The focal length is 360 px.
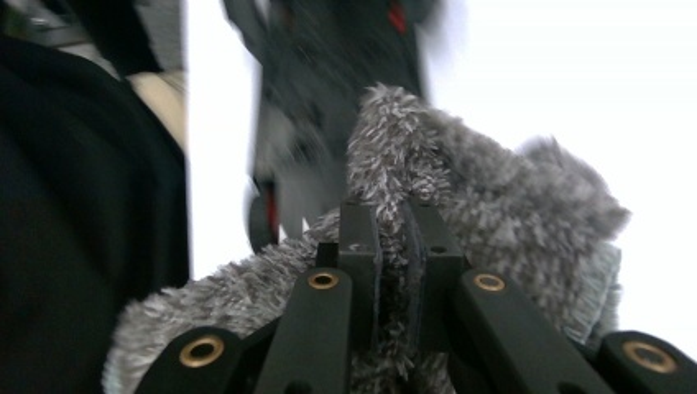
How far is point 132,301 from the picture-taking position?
8.42 inches

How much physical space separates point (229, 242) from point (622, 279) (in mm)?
160

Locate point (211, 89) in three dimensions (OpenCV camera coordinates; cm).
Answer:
(-7.0, -5.5, 18.2)

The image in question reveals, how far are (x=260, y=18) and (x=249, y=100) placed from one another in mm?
39

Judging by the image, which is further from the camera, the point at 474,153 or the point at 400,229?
the point at 474,153

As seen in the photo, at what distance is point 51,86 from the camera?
0.884 feet

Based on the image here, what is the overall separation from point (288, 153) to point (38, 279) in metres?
0.16

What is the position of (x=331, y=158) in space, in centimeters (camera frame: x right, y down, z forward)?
(-0.7, -1.6, 15.1)

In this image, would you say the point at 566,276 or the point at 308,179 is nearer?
the point at 566,276

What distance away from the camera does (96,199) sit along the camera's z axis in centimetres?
22.3

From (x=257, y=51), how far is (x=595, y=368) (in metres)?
0.16

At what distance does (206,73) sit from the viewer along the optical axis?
0.18 m

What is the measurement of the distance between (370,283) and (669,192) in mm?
152

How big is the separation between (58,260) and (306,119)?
16.6 cm

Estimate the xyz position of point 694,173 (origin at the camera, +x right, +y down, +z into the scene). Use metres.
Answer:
(0.148, -0.010, 0.152)

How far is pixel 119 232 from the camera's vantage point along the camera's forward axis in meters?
0.22

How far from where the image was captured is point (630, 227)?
14.6 cm

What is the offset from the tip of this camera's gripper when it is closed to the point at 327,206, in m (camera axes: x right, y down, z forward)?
(-0.017, -0.003, 0.038)

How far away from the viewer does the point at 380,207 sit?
0.324ft

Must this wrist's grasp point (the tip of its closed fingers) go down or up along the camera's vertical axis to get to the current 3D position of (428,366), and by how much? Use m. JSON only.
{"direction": "down", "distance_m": 0.034}

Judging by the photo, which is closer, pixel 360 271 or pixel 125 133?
pixel 360 271

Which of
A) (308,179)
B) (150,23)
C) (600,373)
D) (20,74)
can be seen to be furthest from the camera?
(150,23)

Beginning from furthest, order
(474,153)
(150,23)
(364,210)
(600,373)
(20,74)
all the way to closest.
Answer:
(150,23) → (20,74) → (474,153) → (364,210) → (600,373)

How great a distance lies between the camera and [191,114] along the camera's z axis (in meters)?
0.18

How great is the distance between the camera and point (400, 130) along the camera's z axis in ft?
0.40

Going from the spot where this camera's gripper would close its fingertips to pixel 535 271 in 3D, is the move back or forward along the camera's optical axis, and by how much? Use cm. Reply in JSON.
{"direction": "back", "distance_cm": 1.8}

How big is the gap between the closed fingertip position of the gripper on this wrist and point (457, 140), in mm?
42
